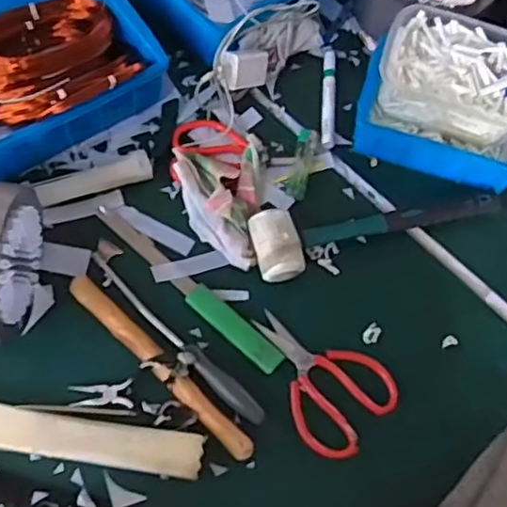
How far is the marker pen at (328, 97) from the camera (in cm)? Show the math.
Opposite edges: (329, 45), (327, 150)
True size parallel to the image plane ≈ 13.0 cm
Size in the image = √((329 − 327)² + (150 − 45)²) = 105 px
Focal length ≈ 640 px
Depth = focal length × true size / size in the image = 640 × 13.0 / 105 = 79.2 cm
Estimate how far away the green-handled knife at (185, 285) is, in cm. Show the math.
Opposite edges: (99, 209), (278, 367)
True size parallel to the image plane ≈ 25.6 cm
Size in the image = √((278 − 99)² + (367 − 209)²) = 239 px
Depth = focal length × true size / size in the image = 640 × 25.6 / 239 = 68.6 cm
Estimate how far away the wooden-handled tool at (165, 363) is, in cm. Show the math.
Opposite edges: (73, 277), (252, 457)
True size parallel to the image plane ≈ 25.3 cm
Size in the image = √((252 − 73)² + (457 − 277)²) = 254 px
Depth = focal length × true size / size in the image = 640 × 25.3 / 254 = 63.7 cm
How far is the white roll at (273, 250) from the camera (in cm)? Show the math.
Opposite edges: (267, 208), (287, 281)
True size parallel to the image plane ≈ 8.1 cm
Size in the image = √((287 − 267)² + (281 − 208)²) = 76 px
Depth = focal length × true size / size in the image = 640 × 8.1 / 76 = 68.2 cm
